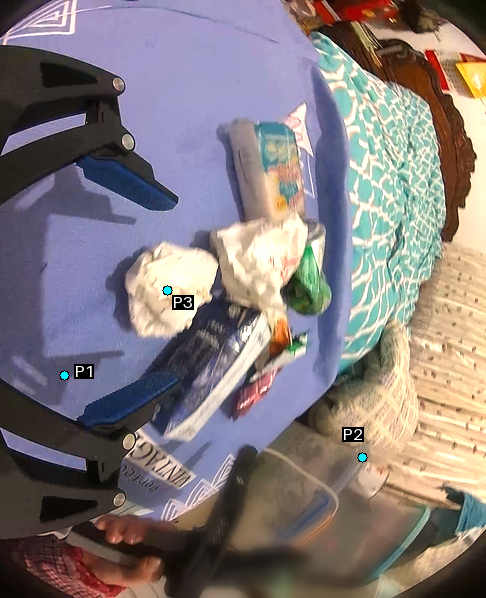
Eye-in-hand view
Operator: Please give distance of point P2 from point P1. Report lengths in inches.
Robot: approximately 24.3 in
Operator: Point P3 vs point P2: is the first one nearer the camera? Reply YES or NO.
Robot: YES
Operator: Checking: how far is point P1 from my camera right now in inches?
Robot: approximately 4.9 in
